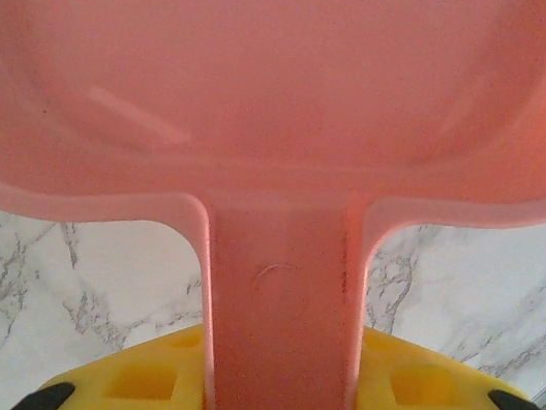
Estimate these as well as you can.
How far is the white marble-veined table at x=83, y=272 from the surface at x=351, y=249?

approximately 99 millimetres

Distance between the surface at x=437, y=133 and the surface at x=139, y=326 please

approximately 113 millimetres

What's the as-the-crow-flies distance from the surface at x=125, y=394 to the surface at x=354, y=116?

approximately 74 millimetres

